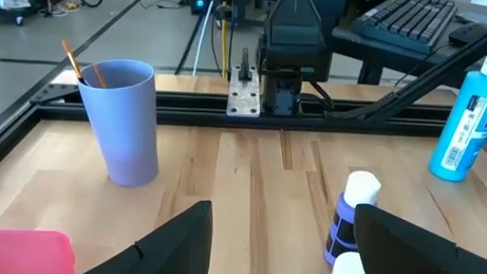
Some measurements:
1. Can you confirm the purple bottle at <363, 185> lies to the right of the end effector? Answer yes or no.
yes
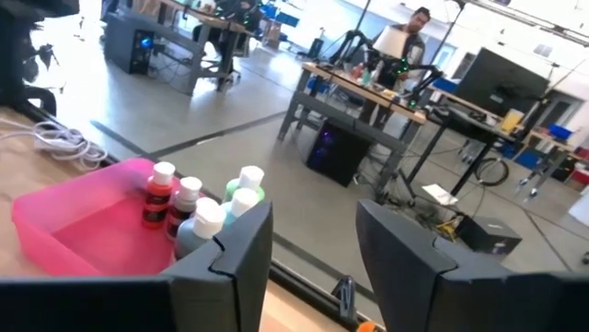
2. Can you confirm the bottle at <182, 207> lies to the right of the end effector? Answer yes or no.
no
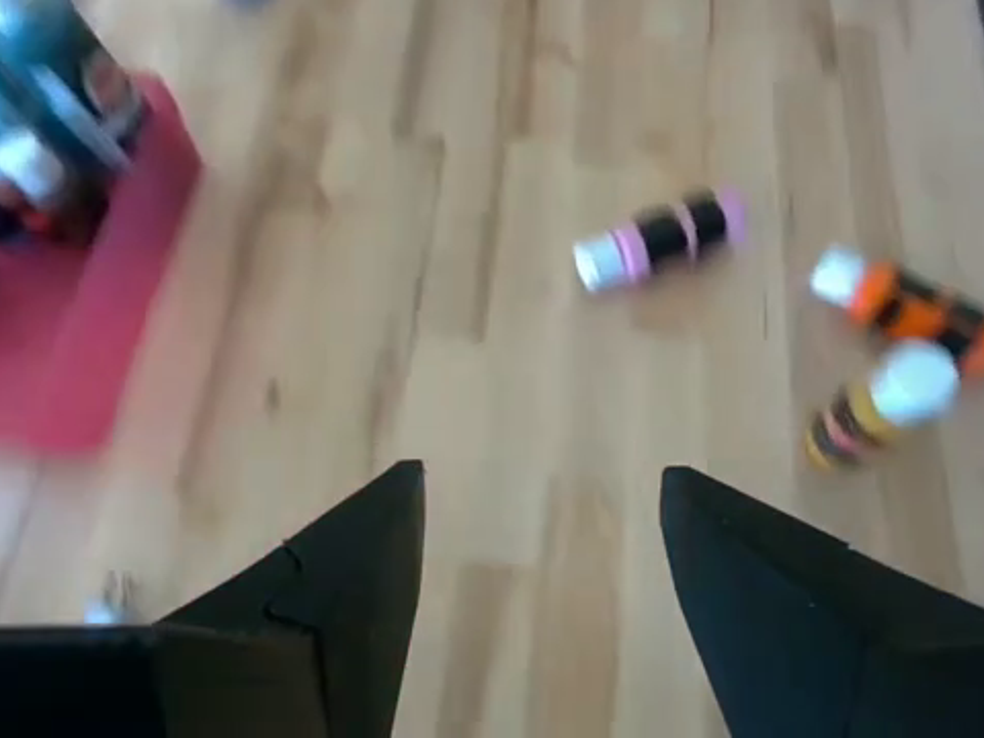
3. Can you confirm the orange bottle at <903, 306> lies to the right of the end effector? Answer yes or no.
yes
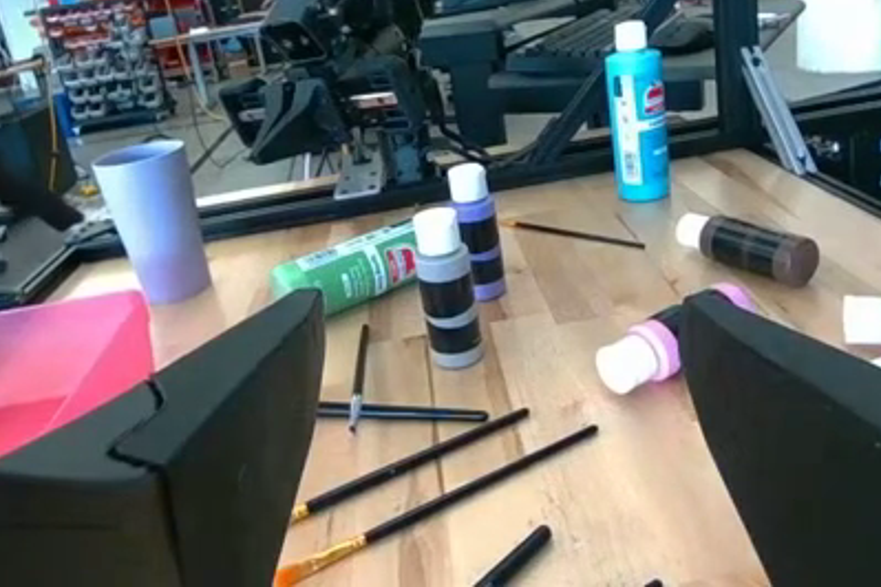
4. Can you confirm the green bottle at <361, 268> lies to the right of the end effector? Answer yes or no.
no
